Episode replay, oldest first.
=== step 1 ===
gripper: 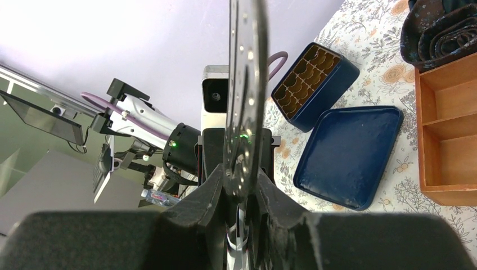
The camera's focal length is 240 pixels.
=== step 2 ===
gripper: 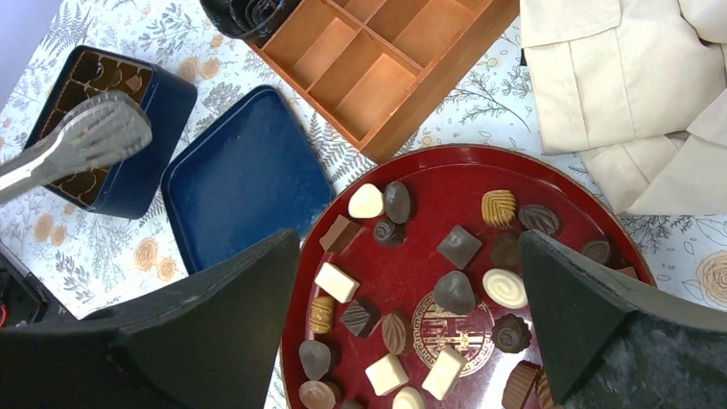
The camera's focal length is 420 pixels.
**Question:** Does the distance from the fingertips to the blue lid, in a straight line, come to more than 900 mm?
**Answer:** No.

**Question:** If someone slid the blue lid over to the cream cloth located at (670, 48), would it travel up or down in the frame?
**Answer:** Up.

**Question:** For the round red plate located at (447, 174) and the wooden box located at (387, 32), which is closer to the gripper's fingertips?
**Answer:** The round red plate.

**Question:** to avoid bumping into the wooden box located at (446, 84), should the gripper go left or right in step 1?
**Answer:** Left.

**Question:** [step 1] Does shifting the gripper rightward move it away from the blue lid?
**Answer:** No.

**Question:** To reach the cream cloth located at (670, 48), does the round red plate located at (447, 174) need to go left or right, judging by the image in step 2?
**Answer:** Right.

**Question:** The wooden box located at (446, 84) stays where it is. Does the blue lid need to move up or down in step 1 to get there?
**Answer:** Up.

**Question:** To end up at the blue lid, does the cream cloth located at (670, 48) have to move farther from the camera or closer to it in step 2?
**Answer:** Farther.

